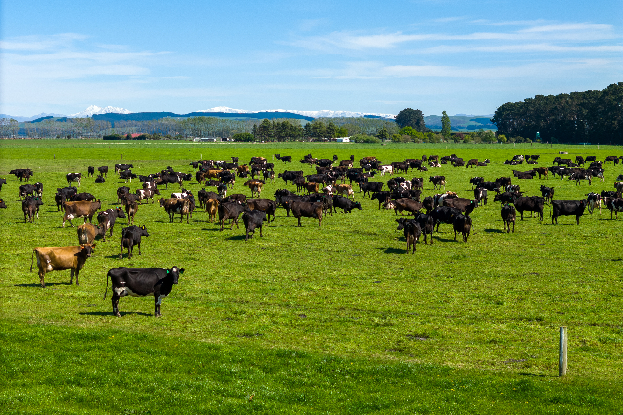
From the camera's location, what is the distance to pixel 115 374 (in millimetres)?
11289

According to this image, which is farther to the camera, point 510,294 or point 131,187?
point 131,187

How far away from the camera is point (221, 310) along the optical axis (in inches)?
645

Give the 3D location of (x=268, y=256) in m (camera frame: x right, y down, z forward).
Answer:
(-2.06, 2.39, 23.95)

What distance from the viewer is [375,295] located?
1806 centimetres

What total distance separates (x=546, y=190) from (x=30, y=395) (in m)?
39.9

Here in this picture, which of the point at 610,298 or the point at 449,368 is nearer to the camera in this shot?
the point at 449,368

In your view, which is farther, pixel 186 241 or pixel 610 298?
pixel 186 241

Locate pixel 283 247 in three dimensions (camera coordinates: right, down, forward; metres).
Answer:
(-1.46, 2.11, 26.03)

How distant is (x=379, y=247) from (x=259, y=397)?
16.5m

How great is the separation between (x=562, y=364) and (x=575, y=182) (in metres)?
52.0

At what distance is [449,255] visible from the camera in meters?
24.4

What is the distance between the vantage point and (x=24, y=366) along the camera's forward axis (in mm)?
11359

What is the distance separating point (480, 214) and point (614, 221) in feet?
28.1

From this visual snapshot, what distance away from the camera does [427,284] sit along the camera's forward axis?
19391 millimetres

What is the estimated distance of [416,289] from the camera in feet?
61.5

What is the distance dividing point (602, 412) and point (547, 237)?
794 inches

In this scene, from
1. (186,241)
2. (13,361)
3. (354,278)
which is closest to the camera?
(13,361)

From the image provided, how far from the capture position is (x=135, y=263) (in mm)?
21672

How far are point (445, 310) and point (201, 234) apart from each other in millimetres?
16795

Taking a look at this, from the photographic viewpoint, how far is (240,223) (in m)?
33.2

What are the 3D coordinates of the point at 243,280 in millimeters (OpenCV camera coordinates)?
(-2717, 2939, 19891)

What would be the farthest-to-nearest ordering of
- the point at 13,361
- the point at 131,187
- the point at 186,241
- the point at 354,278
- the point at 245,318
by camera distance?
the point at 131,187, the point at 186,241, the point at 354,278, the point at 245,318, the point at 13,361
